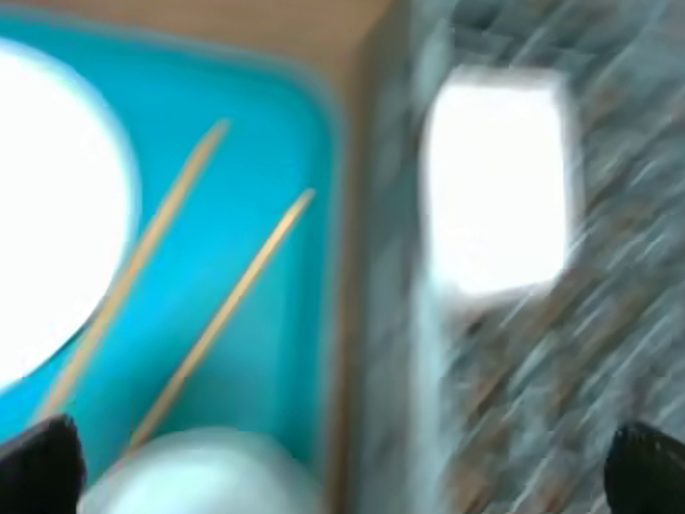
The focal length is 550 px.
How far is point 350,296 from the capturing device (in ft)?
1.040

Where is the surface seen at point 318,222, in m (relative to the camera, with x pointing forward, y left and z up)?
(0.324, 0.014, 0.021)

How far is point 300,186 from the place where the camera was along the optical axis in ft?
1.088

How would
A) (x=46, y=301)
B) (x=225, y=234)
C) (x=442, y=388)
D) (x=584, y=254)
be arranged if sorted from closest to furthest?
(x=442, y=388), (x=46, y=301), (x=225, y=234), (x=584, y=254)

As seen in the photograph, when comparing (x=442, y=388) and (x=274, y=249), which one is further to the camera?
(x=274, y=249)

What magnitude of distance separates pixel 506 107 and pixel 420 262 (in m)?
0.091

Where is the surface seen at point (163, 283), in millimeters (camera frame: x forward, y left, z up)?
(302, 99, -14)

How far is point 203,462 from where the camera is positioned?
269mm

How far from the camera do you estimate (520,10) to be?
0.324 meters

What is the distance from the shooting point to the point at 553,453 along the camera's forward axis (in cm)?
33.0

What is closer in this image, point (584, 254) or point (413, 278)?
point (413, 278)

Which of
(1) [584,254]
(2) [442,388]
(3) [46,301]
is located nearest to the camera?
(2) [442,388]

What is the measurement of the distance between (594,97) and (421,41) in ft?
0.573

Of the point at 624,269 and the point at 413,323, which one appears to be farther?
the point at 624,269

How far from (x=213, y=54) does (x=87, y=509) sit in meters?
0.256

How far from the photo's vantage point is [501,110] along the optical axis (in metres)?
0.261

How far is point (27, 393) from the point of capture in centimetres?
27.4

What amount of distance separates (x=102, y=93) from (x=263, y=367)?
182 mm

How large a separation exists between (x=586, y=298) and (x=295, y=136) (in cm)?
21.3

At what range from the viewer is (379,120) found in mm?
301

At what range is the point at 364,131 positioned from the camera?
324mm

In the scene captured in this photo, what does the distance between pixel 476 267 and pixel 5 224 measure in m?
0.240

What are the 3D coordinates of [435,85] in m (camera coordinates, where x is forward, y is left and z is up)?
(0.259, -0.044, 0.082)
